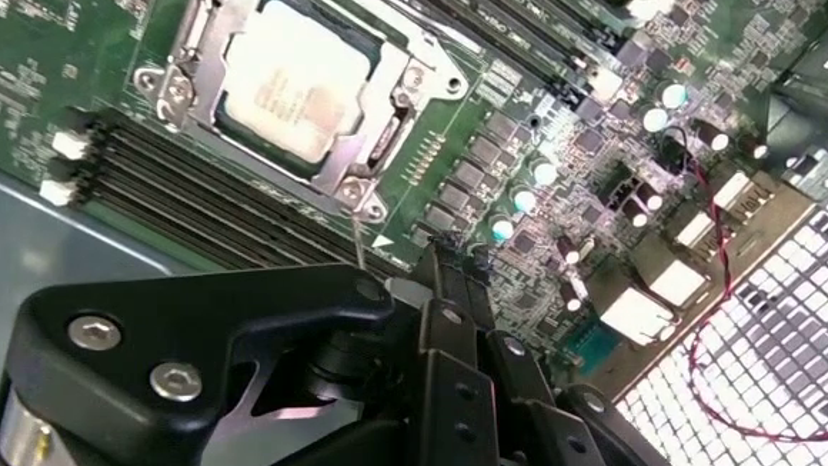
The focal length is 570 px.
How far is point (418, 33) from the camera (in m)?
0.19
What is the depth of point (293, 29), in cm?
18.4
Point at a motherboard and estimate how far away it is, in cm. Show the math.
Position in the image: (241, 119)
Opposite edges: (7, 172), (761, 172)
Size in the image = 761 - 7 = 754 px
Physical size ≈ 28.5 cm
Distance from the camera = focal length · physical size / size in the image = 570 · 28.5 / 754 = 21.5 cm
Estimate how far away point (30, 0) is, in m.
0.19
